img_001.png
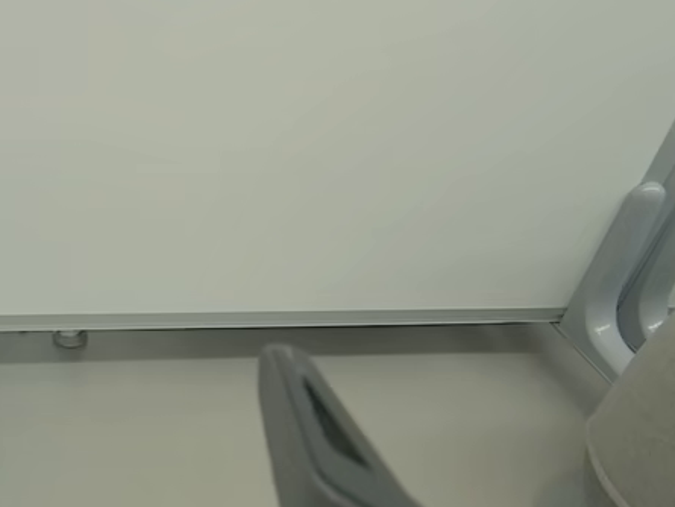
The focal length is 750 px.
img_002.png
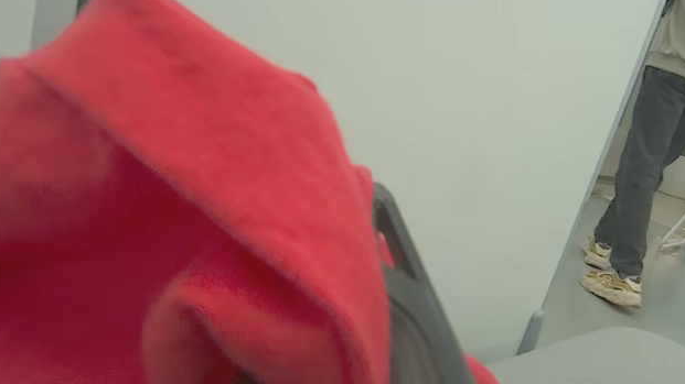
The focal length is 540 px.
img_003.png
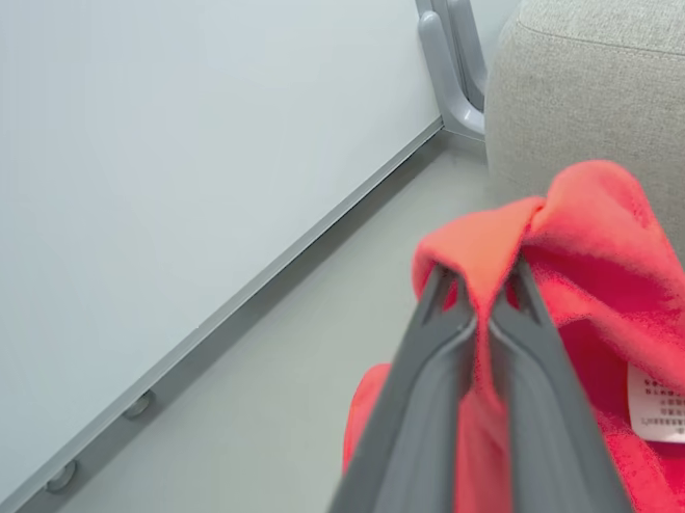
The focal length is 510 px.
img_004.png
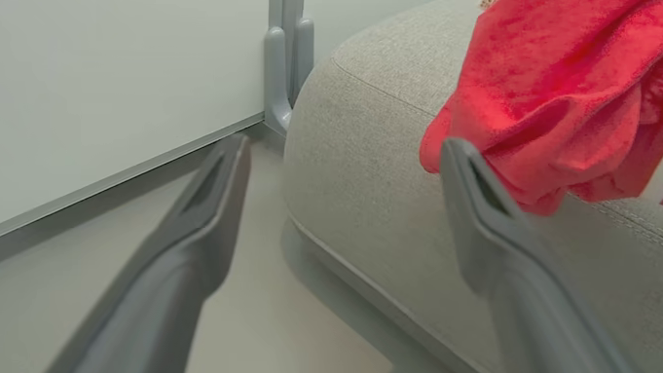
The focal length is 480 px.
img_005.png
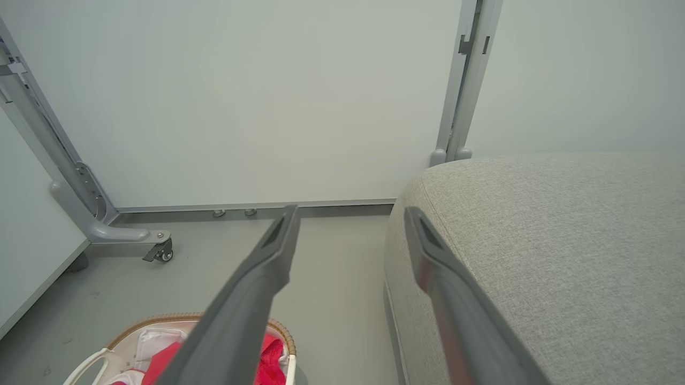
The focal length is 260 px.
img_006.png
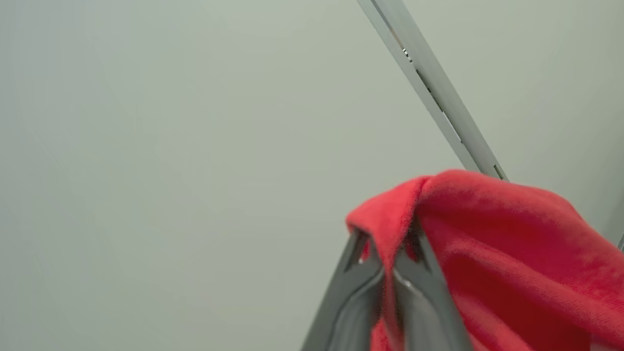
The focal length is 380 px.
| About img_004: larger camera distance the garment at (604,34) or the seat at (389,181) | the seat |
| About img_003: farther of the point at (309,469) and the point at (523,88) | the point at (309,469) |
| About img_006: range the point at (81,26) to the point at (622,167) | 1171mm |
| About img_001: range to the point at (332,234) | 766mm |
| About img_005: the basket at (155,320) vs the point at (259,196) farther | the point at (259,196) |
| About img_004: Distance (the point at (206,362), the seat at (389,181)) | 315mm |
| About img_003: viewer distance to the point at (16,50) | 431mm |
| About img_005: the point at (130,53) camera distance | 544mm |
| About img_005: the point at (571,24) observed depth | 535mm |
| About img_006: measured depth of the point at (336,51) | 593mm |
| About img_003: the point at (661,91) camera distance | 315mm |
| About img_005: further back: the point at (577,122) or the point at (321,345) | the point at (577,122) |
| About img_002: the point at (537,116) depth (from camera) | 944mm |
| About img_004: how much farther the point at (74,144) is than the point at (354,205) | 117mm |
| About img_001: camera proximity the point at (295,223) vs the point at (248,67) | the point at (248,67) |
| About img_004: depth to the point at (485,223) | 84mm |
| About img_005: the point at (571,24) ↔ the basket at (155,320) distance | 982mm |
